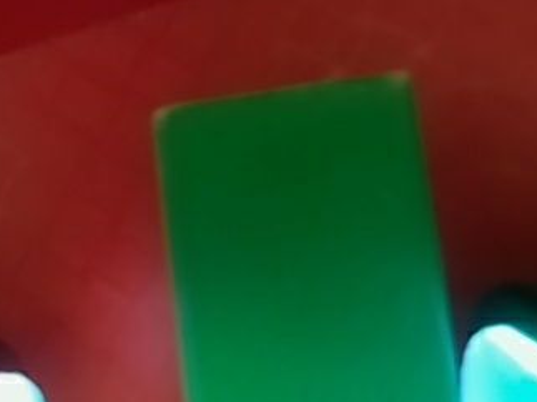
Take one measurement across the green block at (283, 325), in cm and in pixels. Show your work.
Actual size ≈ 3.5 cm
Endpoints: (180, 337), (449, 306)
Size in pixels = sqrt((449 - 180)^2 + (337 - 306)^2) = 271 px
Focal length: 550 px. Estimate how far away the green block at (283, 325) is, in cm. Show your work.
Distance from the camera = focal length * actual size / size in pixels = 550 * 3.5 / 271 = 7.1 cm
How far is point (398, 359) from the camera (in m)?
0.07
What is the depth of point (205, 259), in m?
0.07
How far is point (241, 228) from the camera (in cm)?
7.1
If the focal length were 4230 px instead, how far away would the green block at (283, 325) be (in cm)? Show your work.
Distance from the camera = focal length * actual size / size in pixels = 4230 * 3.5 / 271 = 54.6 cm
